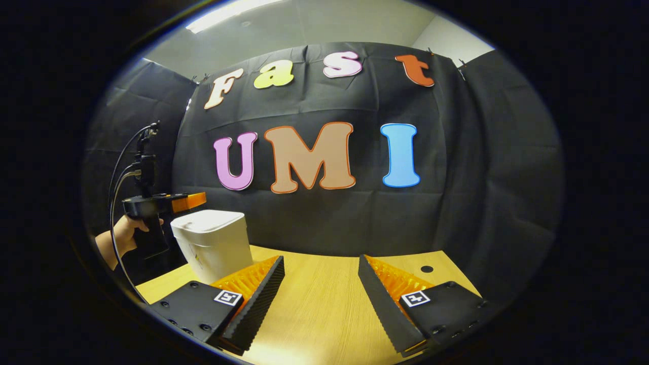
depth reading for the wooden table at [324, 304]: 41.9 centimetres.
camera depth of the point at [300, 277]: 57.7 centimetres.
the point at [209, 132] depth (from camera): 77.8 centimetres.
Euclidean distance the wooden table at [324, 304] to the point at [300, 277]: 18.4 centimetres.
